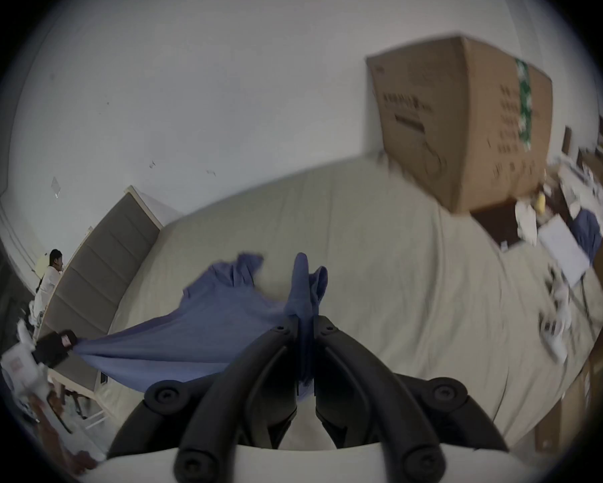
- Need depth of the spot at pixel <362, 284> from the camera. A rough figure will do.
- approx. 39 cm
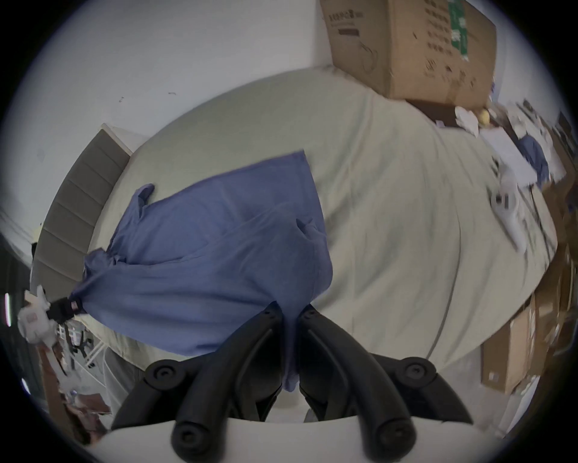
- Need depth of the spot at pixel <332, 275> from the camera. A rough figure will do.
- approx. 19 cm
